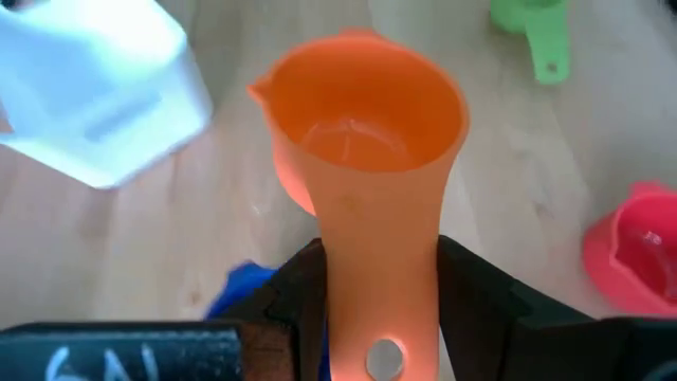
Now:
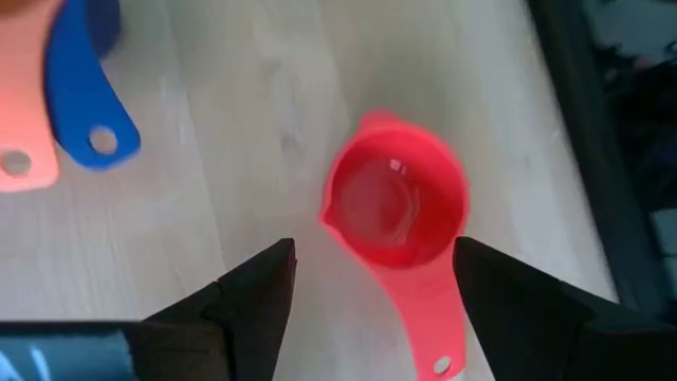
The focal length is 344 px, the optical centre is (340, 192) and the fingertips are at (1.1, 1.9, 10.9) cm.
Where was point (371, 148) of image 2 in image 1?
[635, 214]
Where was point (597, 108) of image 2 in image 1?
out of view
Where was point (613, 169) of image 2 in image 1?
out of view
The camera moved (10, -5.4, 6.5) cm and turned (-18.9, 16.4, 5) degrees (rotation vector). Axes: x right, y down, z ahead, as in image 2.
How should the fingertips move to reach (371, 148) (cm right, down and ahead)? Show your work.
In image 1: (635, 214)
Lens distortion: small
With the camera's turn undone = (635, 214) rotated by (18.9, -16.4, -5) degrees = (499, 85)
Parallax in x = 499 - 371 = 128 px
Pixels from centre = 499 - 340 = 159 px
Depth = (focal length × move right - pixels from centre × move ahead) / parallax = (344 × 10 - 159 × 6.5) / 128 = (3440 - 1033.5) / 128 = 2406.5 / 128 = 18.8 cm
Right of the camera = (x - centre x) × depth / focal length = (371 - 340) × 18.8 / 344 = 1.7 cm
Down from the camera = (y - centre y) × depth / focal length = (148 - 192) × 18.8 / 344 = -2.4 cm
Offset = (right, down, depth) - fingertips = (1.7, -2.4, 18.8) - (1.1, 1.9, 10.9) = (0.6, -4.3, 7.9) cm
Between the fingers? no
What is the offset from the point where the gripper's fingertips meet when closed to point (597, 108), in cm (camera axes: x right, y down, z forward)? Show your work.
In image 1: out of view, so can't triangulate
Estimated depth ≈ 24.0 cm
Right of the camera ≈ 18.1 cm
Down from the camera ≈ -5.9 cm
Offset = (right, down, depth) - fingertips = (18.1, -5.9, 24.0) - (1.1, 1.9, 10.9) = (17.0, -7.8, 13.1) cm
Between the fingers? no
